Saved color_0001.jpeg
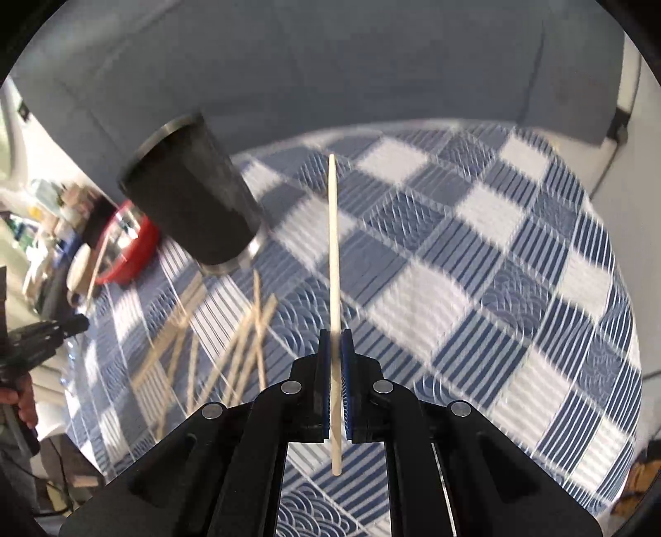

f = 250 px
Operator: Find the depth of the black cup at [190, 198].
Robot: approx. 195 millimetres
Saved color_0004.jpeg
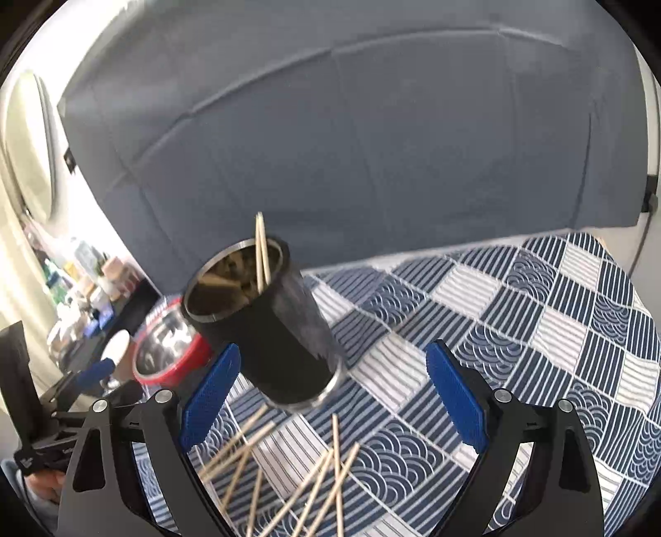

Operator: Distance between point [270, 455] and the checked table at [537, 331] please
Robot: approx. 337 millimetres
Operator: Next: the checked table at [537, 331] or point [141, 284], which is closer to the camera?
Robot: the checked table at [537, 331]
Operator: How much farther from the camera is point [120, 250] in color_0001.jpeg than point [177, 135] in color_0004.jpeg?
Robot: 73 millimetres
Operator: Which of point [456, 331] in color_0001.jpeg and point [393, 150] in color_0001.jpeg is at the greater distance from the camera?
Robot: point [393, 150] in color_0001.jpeg
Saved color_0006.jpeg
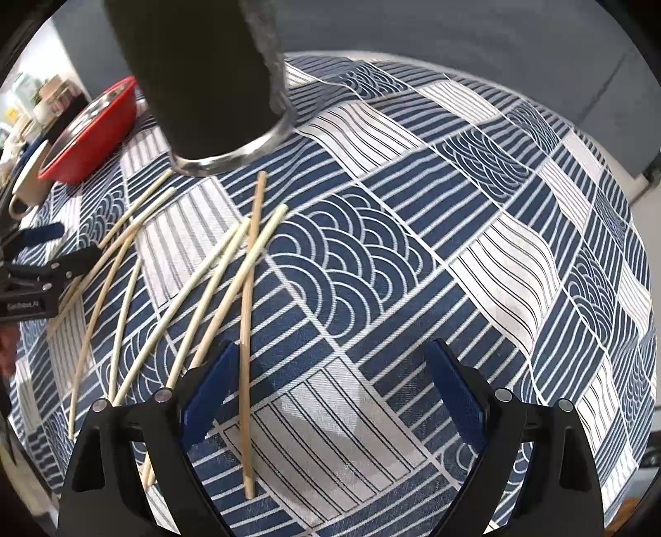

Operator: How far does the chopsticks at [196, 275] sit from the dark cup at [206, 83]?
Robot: approx. 115 millimetres
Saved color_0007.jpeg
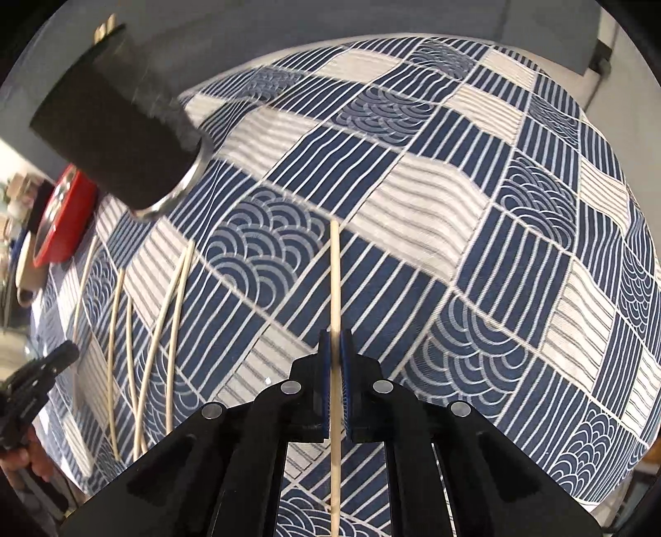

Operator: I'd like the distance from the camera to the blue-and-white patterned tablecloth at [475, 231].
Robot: approx. 140 millimetres
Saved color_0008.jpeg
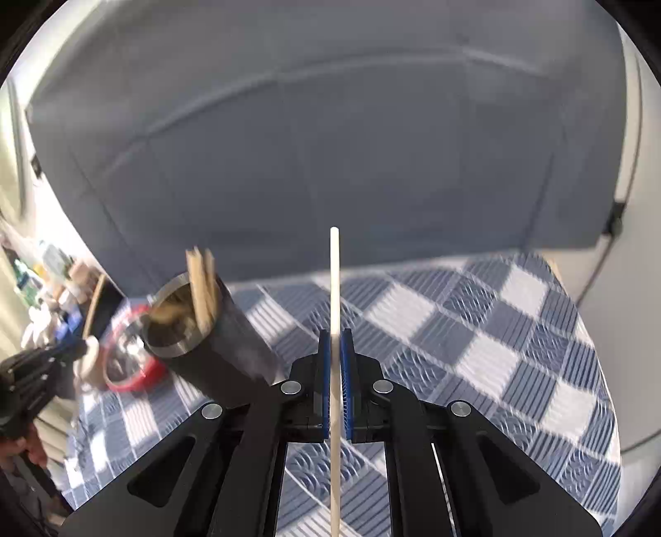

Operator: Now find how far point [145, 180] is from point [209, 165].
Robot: approx. 128 millimetres
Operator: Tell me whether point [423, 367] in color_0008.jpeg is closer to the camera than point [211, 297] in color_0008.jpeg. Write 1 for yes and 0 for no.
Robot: 0
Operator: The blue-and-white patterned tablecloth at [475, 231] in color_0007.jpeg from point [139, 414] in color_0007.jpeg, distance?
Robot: approx. 286 millimetres
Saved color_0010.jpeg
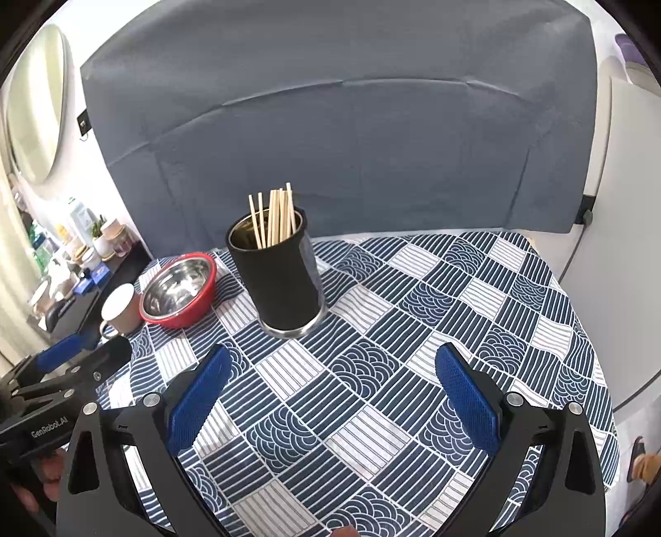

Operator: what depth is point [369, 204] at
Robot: approx. 483 millimetres
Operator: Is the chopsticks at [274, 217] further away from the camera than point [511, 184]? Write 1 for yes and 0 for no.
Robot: 0
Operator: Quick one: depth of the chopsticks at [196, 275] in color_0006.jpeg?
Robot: approx. 132 millimetres
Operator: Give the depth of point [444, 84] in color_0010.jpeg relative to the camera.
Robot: approx. 301 millimetres
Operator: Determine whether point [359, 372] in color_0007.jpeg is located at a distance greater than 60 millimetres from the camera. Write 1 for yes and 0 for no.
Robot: 1
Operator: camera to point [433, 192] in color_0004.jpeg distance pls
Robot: approx. 312 millimetres
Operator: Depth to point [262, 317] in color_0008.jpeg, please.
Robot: approx. 406 millimetres
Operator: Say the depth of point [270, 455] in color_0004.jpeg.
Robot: approx. 220 millimetres
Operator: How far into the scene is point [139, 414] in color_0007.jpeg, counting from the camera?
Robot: approx. 141 millimetres
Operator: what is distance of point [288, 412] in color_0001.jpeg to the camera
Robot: approx. 73 millimetres
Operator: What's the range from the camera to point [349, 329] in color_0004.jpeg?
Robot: approx. 327 millimetres
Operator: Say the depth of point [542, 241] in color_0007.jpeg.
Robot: approx. 129 millimetres
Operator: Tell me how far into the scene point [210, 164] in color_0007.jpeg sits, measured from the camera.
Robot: approx. 199 millimetres
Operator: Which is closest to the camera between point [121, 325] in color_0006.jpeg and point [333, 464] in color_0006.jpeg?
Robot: point [333, 464] in color_0006.jpeg
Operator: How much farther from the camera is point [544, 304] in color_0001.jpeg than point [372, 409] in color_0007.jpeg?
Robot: 115 millimetres
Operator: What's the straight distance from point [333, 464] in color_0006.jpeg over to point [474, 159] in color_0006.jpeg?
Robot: approx. 227 millimetres
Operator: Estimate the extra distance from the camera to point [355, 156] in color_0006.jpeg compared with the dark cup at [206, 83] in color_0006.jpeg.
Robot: approx. 62 millimetres
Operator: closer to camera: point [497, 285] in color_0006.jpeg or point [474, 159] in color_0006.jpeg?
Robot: point [497, 285] in color_0006.jpeg
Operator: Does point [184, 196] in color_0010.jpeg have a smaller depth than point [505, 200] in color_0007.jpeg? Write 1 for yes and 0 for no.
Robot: 0
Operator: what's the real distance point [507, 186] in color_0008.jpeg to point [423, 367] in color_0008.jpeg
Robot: approx. 284 millimetres
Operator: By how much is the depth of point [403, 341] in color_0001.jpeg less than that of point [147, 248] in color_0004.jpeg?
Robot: 253 millimetres
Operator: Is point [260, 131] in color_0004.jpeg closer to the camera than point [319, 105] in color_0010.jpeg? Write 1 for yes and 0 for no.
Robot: 1
